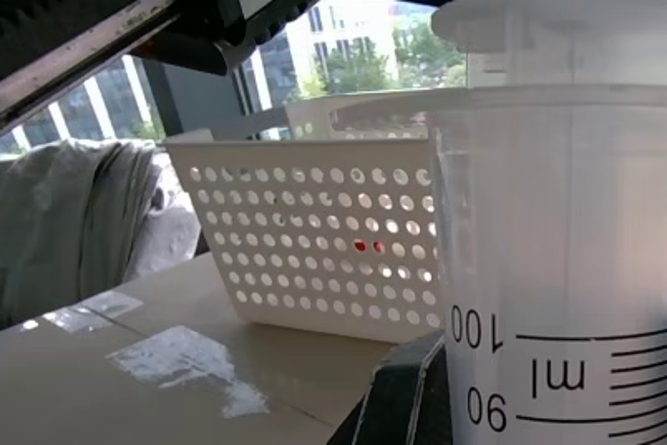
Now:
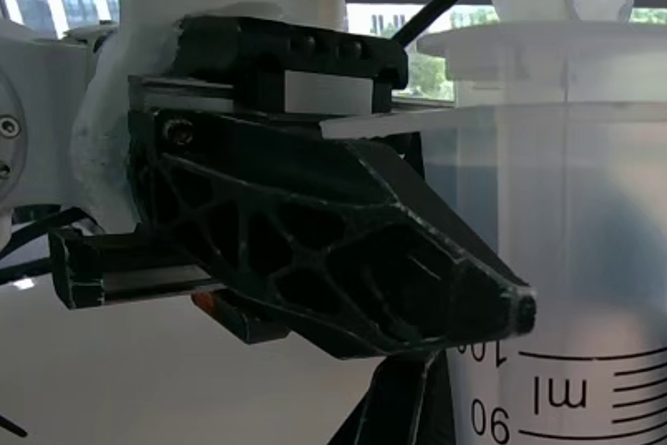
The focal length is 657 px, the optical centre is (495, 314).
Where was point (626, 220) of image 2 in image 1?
moved
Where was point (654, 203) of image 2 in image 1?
moved
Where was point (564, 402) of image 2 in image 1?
moved
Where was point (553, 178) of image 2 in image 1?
moved
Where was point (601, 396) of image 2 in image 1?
moved
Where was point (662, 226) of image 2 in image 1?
moved
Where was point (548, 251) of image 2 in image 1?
moved
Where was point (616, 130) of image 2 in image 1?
moved
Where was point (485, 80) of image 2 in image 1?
moved
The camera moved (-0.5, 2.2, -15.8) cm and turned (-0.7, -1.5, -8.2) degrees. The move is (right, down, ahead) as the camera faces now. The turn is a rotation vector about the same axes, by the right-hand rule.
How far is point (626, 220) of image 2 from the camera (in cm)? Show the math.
In image 1: it moved, so can't triangulate
Estimated depth ~ 7.5 cm
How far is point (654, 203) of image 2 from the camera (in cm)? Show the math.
In image 1: it moved, so can't triangulate
Estimated depth ~ 7.5 cm
